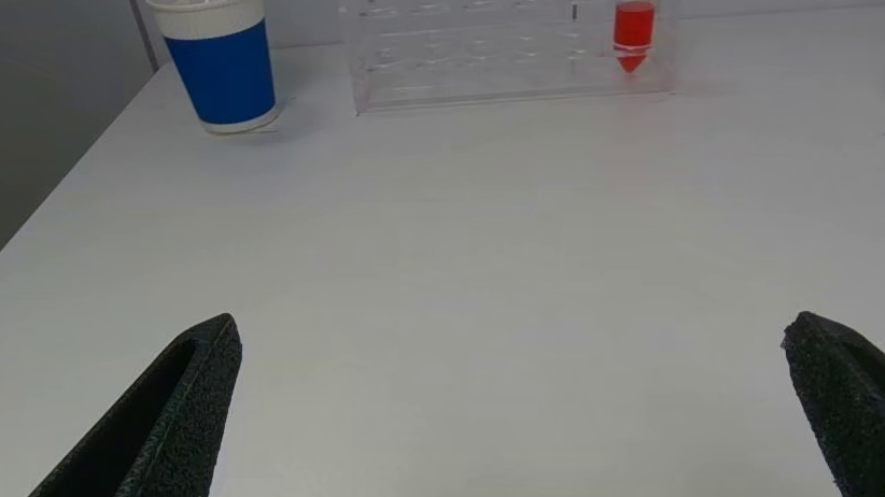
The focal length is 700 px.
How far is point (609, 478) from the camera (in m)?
0.259
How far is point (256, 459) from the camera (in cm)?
27.8
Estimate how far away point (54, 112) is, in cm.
76.3
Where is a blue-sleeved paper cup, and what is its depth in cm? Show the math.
Pixel: (212, 28)
Edge pixels: (175, 61), (268, 49)
Span in pixels = √((268 − 175)² + (61 − 49)²) = 94 px
Real span ≈ 6.4 cm
Depth = focal length × real span ÷ span in pixels = 700 × 6.4 ÷ 94 = 47.7 cm
